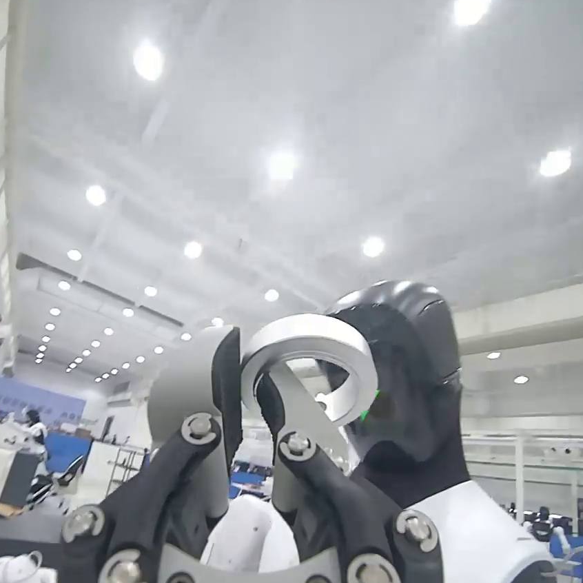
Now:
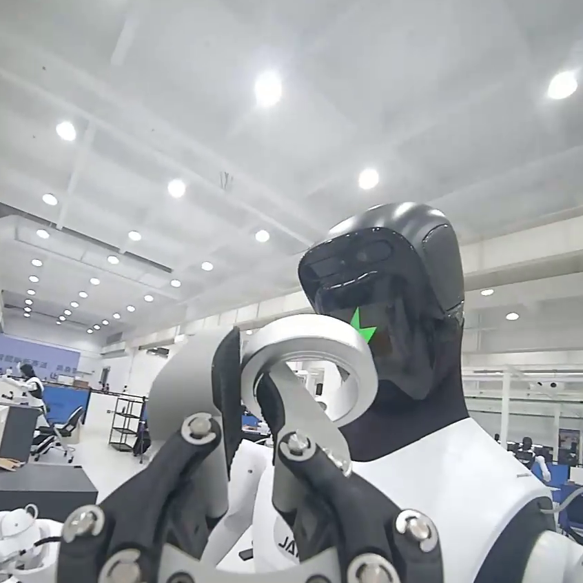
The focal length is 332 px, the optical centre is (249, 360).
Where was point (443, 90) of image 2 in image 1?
[441, 170]
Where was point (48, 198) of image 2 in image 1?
[73, 253]
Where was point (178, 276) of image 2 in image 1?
[188, 330]
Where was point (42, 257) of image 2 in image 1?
[61, 306]
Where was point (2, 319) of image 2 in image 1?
[14, 363]
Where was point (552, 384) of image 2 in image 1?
[566, 450]
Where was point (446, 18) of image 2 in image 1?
[443, 108]
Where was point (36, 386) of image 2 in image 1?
[40, 432]
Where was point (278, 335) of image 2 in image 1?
moved
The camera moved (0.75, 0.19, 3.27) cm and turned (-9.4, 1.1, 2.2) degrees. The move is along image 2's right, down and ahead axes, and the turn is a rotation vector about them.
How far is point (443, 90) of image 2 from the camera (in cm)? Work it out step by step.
Match in image 1: (441, 170)
Lens distortion: too large to triangulate
Depth by eye ≈ 365.4 cm
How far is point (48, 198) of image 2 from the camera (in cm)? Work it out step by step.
Match in image 1: (73, 253)
Lens distortion: too large to triangulate
Depth by eye ≈ 601.0 cm
